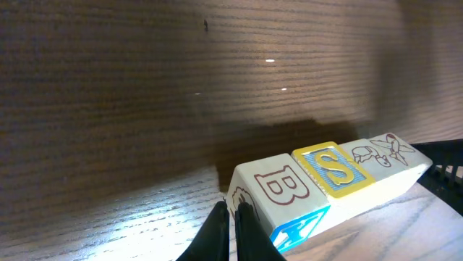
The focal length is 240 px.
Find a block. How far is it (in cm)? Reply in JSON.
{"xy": [272, 185], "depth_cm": 9.6}
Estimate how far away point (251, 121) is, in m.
0.13
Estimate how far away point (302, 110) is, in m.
0.14
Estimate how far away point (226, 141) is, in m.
0.12
